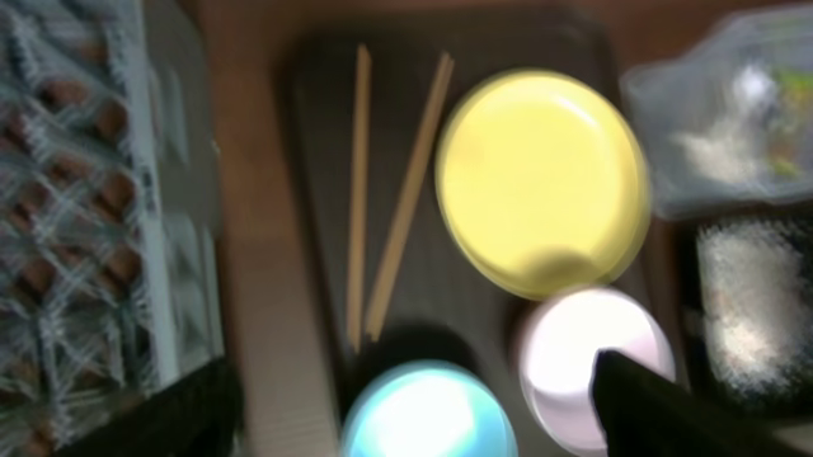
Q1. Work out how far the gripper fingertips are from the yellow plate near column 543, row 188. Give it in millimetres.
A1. 301 millimetres away.

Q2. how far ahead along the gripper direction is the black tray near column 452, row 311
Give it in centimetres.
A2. 20.8 centimetres ahead.

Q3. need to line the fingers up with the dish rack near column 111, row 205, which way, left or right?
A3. Left, judging by the image.

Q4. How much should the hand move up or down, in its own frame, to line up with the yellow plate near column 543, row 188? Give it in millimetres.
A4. For the arm to point straight at the yellow plate near column 543, row 188, its up/down shift in the gripper's own frame is 56 millimetres down.

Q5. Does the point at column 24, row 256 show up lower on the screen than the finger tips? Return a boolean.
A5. False.

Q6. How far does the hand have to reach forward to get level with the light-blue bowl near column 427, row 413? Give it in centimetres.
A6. 16.1 centimetres or so.

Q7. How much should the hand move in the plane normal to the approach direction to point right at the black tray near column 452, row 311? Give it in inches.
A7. To line the gripper up with the black tray near column 452, row 311 in its own frame, it should move 1.4 inches to the right and 5.6 inches down.

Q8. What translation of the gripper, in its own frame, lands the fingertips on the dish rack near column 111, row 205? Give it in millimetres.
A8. In the gripper frame, the offset from the fingertips to the dish rack near column 111, row 205 is 216 millimetres to the left, 42 millimetres down and 201 millimetres forward.

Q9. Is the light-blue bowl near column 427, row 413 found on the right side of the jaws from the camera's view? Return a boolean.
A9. true

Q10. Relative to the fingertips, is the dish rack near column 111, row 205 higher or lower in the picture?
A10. In the picture, the dish rack near column 111, row 205 appears higher than the fingertips.

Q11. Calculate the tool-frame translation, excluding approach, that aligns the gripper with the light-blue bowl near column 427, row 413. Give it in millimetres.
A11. Shift 15 millimetres to the right and 206 millimetres down.

